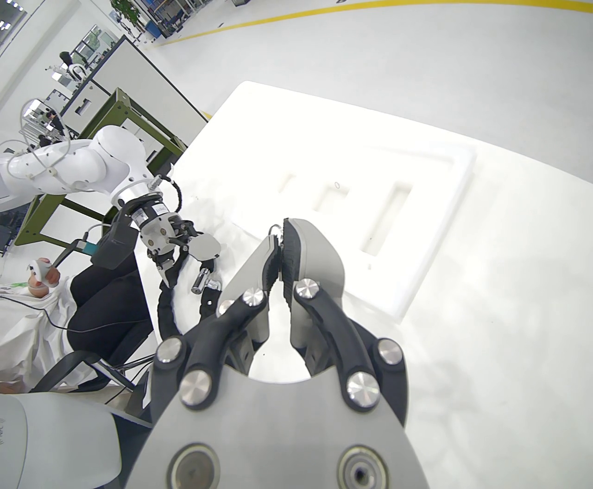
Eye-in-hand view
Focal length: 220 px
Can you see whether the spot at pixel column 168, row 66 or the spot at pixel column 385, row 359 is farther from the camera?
the spot at pixel column 168, row 66
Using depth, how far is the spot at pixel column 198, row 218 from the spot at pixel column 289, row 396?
It's about 51.9 centimetres.
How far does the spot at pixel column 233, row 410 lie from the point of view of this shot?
The depth is 5.3 centimetres.
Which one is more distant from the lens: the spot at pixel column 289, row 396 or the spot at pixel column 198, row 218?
I think the spot at pixel column 198, row 218.
